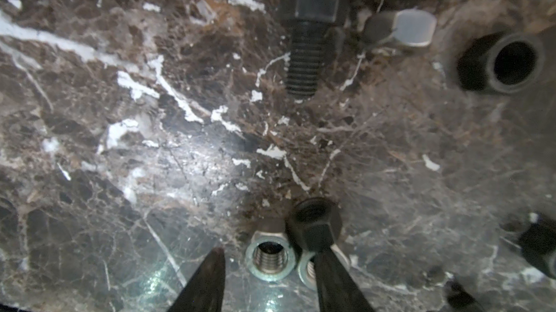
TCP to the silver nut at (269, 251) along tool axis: 0.4 in
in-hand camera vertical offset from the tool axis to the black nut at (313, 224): 0.8 in up
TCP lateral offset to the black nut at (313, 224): 0.7 in to the right
